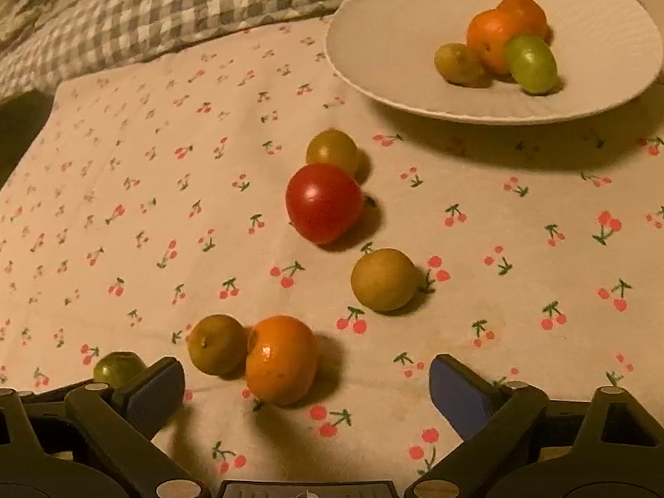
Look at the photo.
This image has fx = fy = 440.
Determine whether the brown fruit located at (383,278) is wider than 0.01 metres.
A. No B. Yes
B. Yes
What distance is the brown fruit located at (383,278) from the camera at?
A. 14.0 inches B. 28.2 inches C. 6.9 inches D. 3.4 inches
C. 6.9 inches
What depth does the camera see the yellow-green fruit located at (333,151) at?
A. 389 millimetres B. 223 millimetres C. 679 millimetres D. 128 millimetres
B. 223 millimetres
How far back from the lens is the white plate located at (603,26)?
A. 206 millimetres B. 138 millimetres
A. 206 millimetres
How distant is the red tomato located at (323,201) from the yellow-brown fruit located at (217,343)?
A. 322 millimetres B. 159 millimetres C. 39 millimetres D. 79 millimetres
D. 79 millimetres
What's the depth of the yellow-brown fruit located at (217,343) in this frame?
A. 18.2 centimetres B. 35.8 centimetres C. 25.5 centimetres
A. 18.2 centimetres
